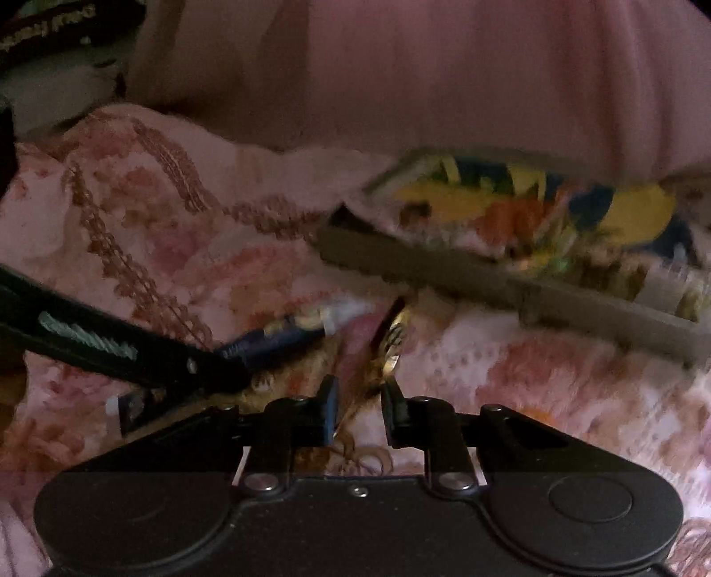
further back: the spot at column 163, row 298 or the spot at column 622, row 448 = the spot at column 163, row 298
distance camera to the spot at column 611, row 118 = 31.5 cm
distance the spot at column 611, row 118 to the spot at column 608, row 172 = 8.5 cm
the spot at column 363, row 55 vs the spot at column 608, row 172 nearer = the spot at column 608, row 172
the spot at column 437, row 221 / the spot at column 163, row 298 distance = 29.0 cm
